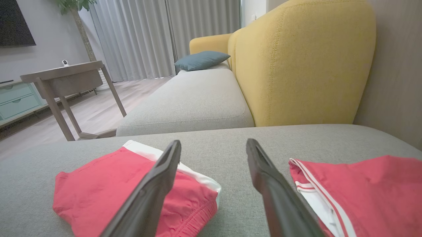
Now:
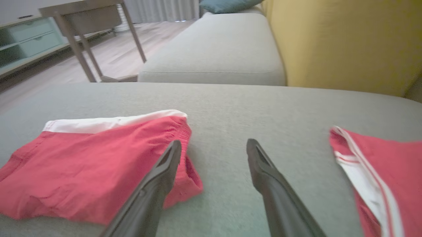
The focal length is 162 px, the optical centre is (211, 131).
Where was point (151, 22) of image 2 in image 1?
[132, 80]
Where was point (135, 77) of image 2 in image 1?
[115, 131]
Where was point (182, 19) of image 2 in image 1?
[161, 76]
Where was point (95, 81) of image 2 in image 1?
[73, 138]
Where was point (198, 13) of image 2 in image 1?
[175, 70]
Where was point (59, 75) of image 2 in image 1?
[35, 135]
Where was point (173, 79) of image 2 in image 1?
[150, 130]
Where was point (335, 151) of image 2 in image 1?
[295, 181]
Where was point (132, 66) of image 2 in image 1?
[112, 121]
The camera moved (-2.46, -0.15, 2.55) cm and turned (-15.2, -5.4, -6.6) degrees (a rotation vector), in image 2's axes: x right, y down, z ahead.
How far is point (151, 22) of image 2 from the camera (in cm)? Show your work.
Match in image 1: (132, 80)
Lens distortion: small
With the camera's turn undone = (132, 80) rotated by (15.2, 5.4, 6.6) degrees = (150, 21)
Shift in x = 150 - 151 = -1 px, too small to triangulate
Depth by eye ≈ 343.7 cm
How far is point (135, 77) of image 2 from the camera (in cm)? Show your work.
Match in image 1: (115, 131)
Lens distortion: small
With the camera's turn undone = (115, 131) rotated by (15.2, 5.4, 6.6) degrees = (134, 78)
Shift in x = 134 - 135 = -1 px, too small to triangulate
Depth by eye ≈ 130.2 cm
